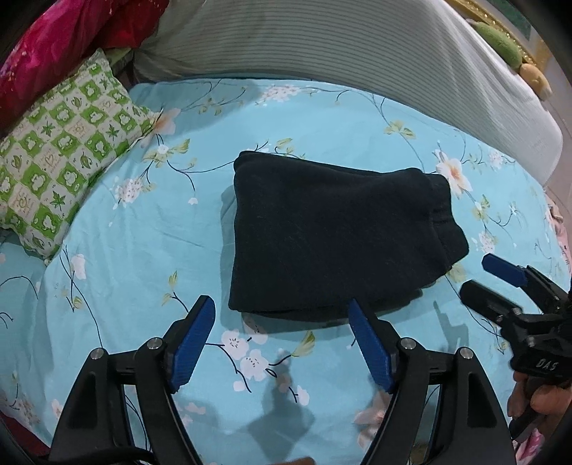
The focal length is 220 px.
> How much distance separates the camera from the pants at (x=333, y=236)?
193 millimetres
> Estimate how far from the lens the floral sheet at (x=143, y=250) is.
223 millimetres
> In this image, is the spot at pixel (x=383, y=381) over 30 millimetres away from the camera?
yes
> Hey, which is nearer the camera, the spot at pixel (x=156, y=147) or the spot at pixel (x=454, y=158)?
the spot at pixel (x=156, y=147)
> From the camera, how far is the spot at pixel (x=186, y=179)?
280 millimetres
